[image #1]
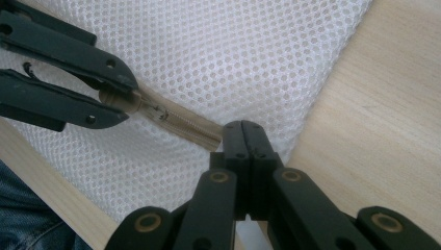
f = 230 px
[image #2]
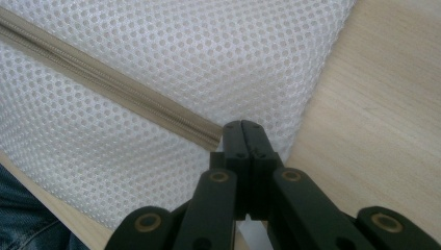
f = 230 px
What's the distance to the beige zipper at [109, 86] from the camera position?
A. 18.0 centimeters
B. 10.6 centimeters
B
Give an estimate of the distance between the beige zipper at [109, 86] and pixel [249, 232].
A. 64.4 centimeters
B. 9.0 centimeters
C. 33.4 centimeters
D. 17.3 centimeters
B
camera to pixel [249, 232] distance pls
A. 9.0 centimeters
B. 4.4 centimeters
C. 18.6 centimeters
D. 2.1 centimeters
A
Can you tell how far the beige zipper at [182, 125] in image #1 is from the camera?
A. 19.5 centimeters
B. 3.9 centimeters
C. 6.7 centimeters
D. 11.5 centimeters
D
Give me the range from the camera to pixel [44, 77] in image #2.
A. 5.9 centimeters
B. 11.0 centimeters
B
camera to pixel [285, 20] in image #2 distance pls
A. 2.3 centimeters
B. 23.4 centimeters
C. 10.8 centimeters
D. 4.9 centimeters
C
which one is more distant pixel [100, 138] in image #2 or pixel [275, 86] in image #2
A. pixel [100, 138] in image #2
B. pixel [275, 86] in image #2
A
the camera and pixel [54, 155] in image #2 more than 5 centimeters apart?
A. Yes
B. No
A
